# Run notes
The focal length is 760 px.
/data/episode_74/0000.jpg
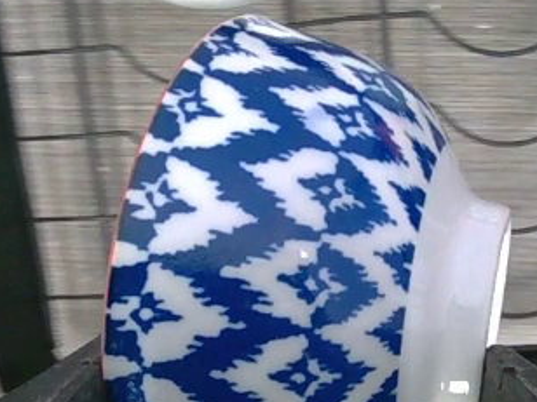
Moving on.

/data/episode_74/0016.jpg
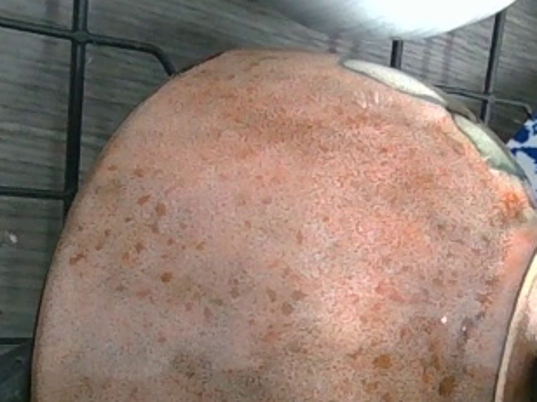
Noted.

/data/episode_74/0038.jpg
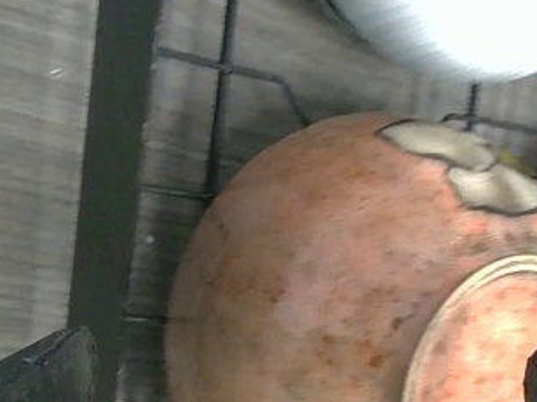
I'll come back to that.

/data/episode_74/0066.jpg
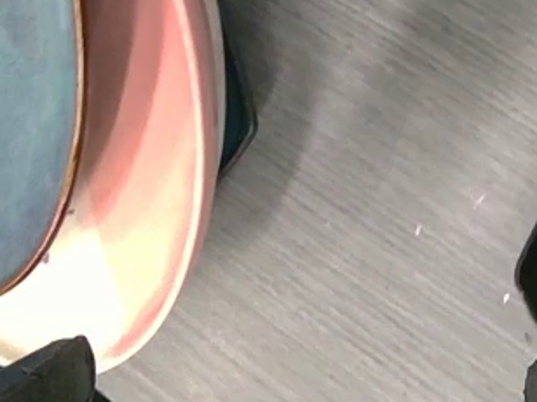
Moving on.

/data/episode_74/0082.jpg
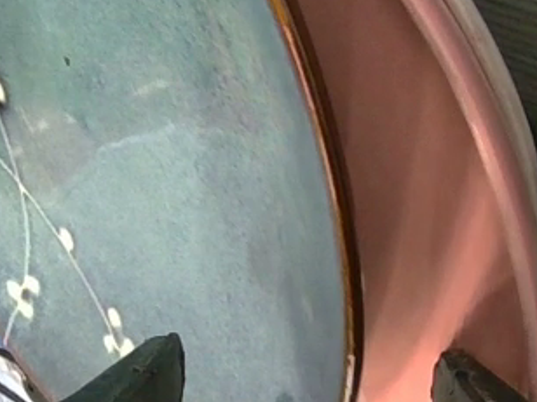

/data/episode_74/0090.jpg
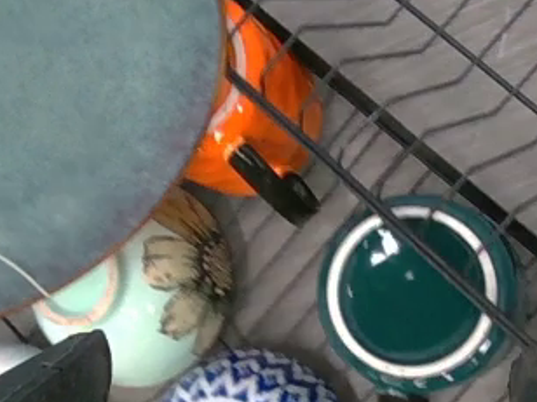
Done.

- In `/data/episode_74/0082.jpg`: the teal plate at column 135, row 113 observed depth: 18.1 cm
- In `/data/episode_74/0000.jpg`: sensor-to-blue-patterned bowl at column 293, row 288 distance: 11.5 cm
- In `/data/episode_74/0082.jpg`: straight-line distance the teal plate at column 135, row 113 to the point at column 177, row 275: 4.2 cm
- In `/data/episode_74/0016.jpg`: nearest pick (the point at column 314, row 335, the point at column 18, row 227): the point at column 314, row 335
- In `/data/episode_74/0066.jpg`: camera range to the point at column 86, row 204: 24.3 cm
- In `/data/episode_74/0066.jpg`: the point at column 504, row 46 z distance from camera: 20.6 cm
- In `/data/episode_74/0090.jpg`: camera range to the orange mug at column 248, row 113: 34.5 cm
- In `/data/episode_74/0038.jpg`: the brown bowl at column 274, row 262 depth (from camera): 17.5 cm
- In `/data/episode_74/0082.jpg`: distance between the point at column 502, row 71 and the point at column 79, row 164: 12.8 cm
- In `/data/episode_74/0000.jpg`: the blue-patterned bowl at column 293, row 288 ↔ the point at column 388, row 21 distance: 23.1 cm
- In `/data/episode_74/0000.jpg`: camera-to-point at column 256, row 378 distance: 11.4 cm
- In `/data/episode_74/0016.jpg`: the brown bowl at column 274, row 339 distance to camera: 10.6 cm
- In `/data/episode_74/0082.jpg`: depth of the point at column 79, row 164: 21.4 cm
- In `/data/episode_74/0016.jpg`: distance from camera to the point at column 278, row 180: 11.4 cm
